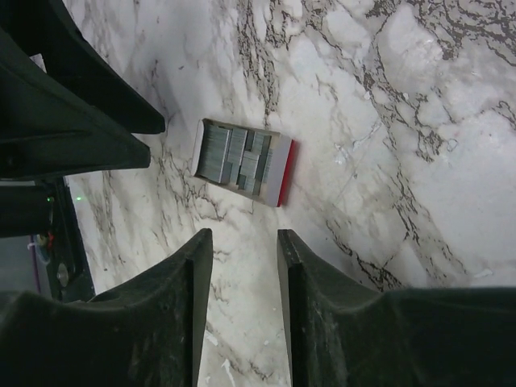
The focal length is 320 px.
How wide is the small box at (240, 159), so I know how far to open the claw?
My estimate is 1.6 in.
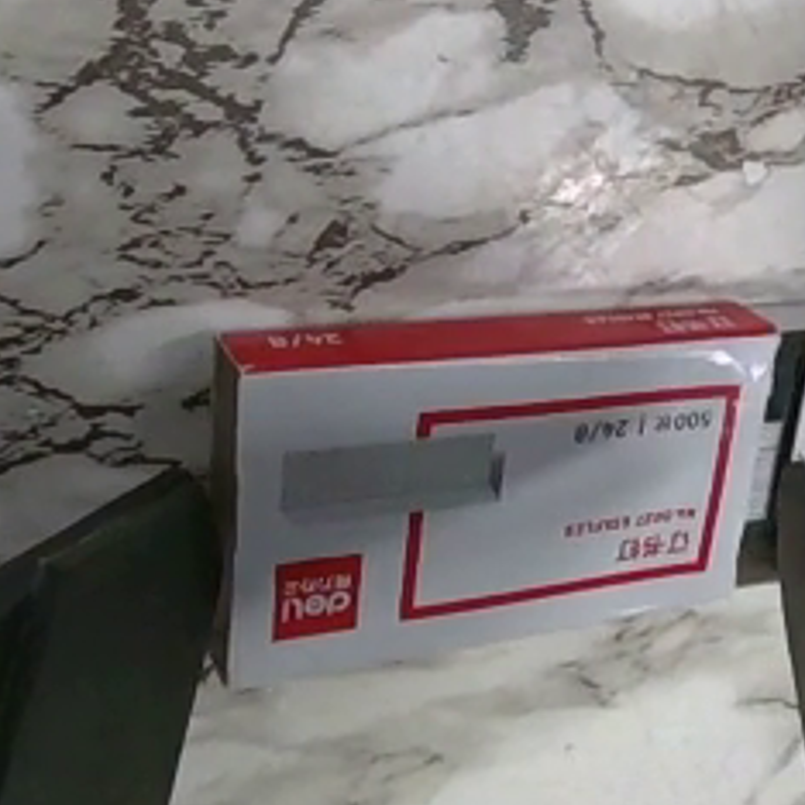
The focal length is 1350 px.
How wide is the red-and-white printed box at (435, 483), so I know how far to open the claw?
My estimate is 1.6 in.
